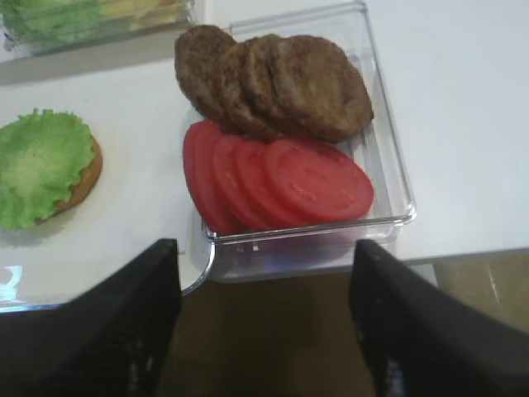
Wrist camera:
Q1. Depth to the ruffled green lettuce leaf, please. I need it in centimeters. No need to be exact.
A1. about 34 cm

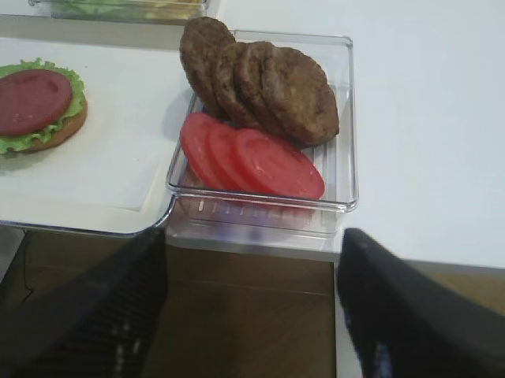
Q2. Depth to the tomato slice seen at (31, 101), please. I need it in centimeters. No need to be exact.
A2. about 34 cm

